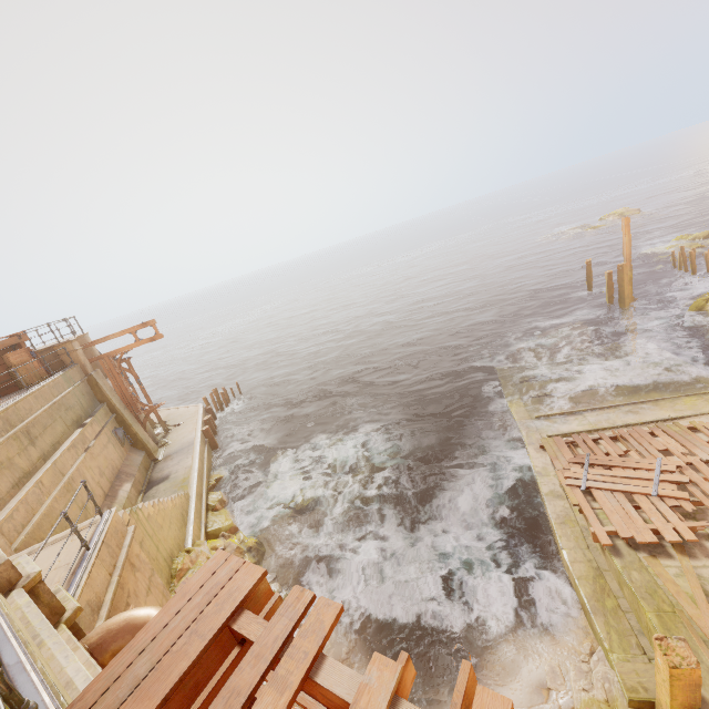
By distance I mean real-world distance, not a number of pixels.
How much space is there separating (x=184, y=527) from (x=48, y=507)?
3.85 metres

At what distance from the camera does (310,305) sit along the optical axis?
69688 mm

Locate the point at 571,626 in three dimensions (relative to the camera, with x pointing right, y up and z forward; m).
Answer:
(4.71, -5.91, 7.71)

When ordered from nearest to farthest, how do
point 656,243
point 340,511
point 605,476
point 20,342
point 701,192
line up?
point 605,476 → point 340,511 → point 20,342 → point 656,243 → point 701,192

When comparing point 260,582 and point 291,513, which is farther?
point 291,513

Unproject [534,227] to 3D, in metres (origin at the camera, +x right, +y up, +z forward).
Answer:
(37.17, 26.19, 73.19)

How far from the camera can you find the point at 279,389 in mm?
29891

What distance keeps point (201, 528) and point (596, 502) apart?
12755mm

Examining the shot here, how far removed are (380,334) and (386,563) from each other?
26405 millimetres

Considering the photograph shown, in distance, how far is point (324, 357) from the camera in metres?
34.5

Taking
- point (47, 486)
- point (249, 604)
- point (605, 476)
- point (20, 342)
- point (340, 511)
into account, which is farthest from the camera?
point (20, 342)

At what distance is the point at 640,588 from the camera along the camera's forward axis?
22.0 ft

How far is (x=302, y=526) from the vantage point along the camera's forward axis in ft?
42.9

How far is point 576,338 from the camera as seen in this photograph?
20.4m

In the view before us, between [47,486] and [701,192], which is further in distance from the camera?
[701,192]

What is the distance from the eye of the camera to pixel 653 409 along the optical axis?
12.6 meters

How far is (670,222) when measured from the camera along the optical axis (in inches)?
1638

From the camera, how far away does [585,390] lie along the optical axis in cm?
1502

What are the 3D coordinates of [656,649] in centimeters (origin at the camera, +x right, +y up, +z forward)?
(423, -413, 496)

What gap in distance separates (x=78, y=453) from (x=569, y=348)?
23.1m

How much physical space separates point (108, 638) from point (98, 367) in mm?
17497

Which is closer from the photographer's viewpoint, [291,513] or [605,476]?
[605,476]

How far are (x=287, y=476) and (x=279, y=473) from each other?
66cm
